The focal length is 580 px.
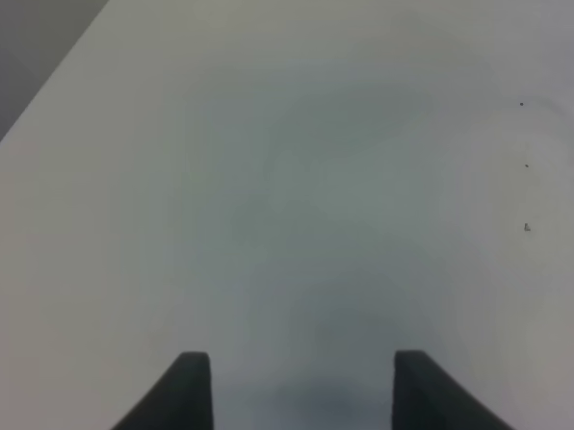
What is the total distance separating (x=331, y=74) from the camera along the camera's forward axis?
1.857ft

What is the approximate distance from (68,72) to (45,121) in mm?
64

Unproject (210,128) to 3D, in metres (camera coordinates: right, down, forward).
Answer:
(-0.069, -0.078, 0.525)

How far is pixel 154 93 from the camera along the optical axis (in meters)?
0.547

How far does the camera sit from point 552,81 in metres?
0.565

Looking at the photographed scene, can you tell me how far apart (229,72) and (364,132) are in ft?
0.477

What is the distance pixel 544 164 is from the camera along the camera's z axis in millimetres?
508

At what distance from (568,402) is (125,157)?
0.386m

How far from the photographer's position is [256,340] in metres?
0.414

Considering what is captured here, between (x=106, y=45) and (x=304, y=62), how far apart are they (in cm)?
19.7

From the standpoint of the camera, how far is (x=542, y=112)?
542 mm

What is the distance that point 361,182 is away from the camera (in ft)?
1.622

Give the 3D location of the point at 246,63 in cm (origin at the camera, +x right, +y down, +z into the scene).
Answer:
(-4.0, -14.9, 57.4)

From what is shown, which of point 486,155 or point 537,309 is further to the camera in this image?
point 486,155

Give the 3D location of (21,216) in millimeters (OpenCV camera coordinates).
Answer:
(-211, 2, 469)

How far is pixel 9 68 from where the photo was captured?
893mm

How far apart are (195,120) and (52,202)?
0.141 meters

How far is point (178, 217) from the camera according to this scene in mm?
471

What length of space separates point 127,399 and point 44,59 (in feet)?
2.084

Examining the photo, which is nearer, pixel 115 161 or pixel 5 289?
pixel 5 289

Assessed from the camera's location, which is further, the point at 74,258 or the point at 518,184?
the point at 518,184

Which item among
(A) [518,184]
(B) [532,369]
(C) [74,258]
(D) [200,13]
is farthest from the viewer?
(D) [200,13]

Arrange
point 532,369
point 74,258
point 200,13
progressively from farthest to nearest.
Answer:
point 200,13 > point 74,258 > point 532,369
